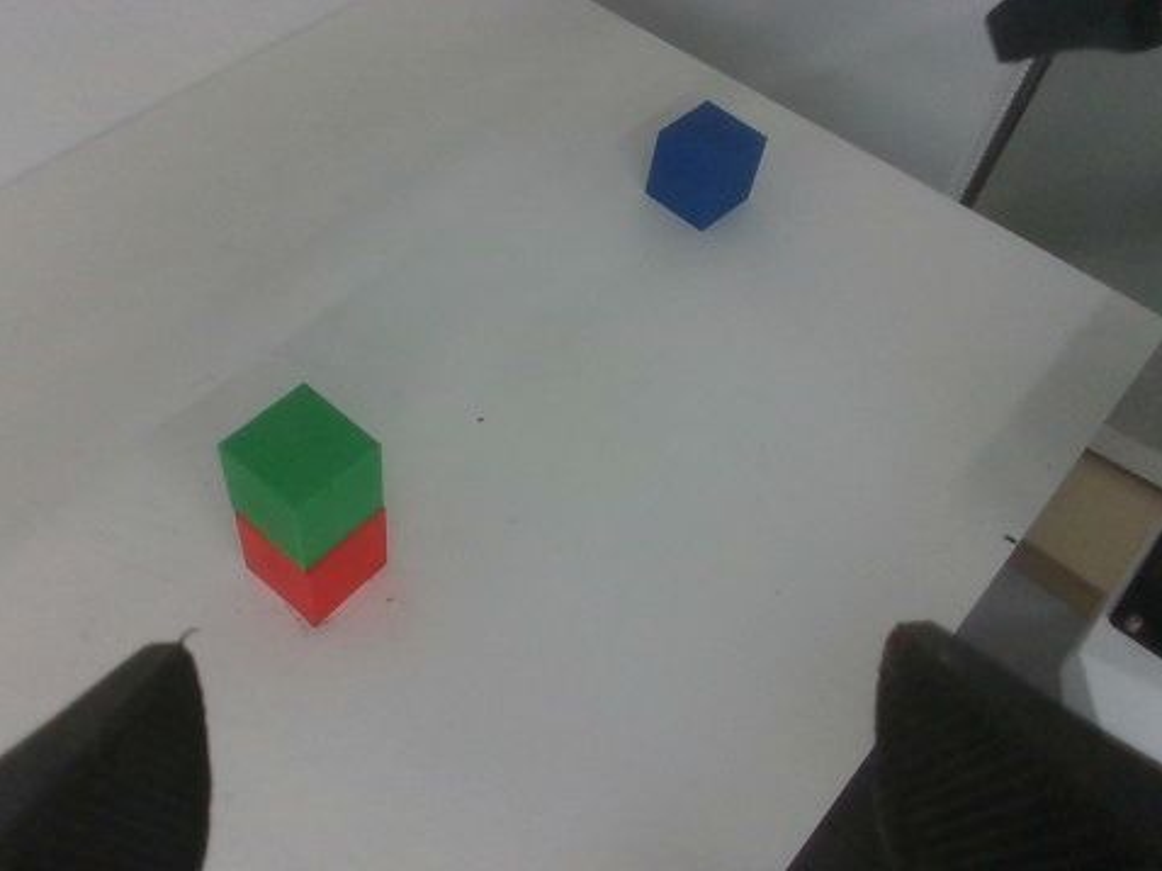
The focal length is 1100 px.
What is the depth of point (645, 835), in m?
0.485
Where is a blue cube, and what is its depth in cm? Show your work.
Position in the image: (711, 144)
Edge pixels: (673, 210), (733, 118)
Apparent span = √((733 - 673)² + (210 - 118)²) = 110 px
True span ≈ 6.6 cm
Depth = focal length × true span / apparent span = 1100 × 6.6 / 110 = 66.0 cm
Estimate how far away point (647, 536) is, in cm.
57.4
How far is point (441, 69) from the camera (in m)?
0.796
